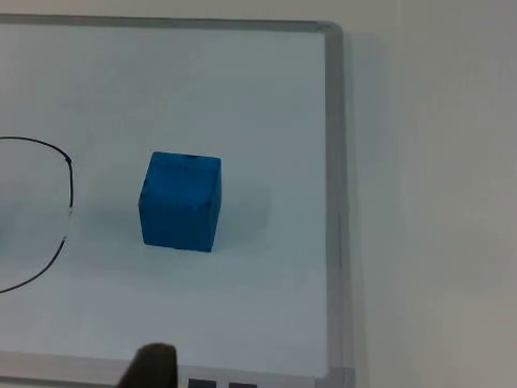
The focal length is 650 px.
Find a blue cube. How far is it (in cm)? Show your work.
Pixel: (180, 196)
Edges: (174, 247), (185, 155)
Size in pixels = √((185 - 174)² + (247 - 155)²) = 93 px
Actual size ≈ 6.6 cm
Depth = focal length × actual size / size in pixels = 650 × 6.6 / 93 = 46.1 cm
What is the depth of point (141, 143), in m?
0.54
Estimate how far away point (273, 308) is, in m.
0.43
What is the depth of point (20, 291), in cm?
45.0
